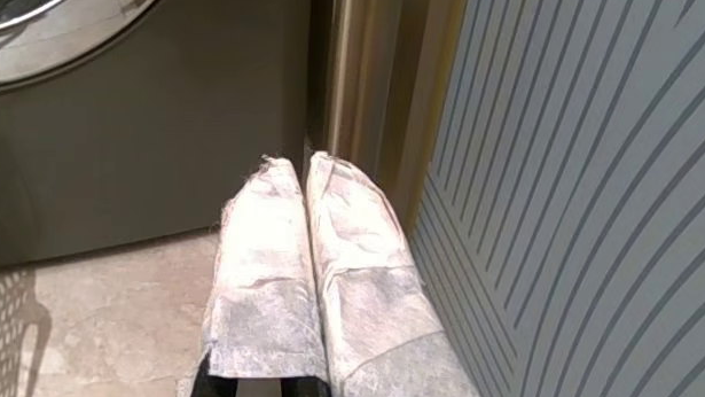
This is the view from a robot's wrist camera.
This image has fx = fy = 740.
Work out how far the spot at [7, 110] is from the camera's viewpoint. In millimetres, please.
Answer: around 700 millimetres
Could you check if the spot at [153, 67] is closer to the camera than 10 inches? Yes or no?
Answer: no
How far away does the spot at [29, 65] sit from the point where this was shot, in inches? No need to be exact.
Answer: around 26 inches
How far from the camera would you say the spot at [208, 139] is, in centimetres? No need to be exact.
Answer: around 82 centimetres
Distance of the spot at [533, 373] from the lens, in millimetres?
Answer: around 354 millimetres
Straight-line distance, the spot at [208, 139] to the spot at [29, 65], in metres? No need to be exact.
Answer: around 0.22 metres
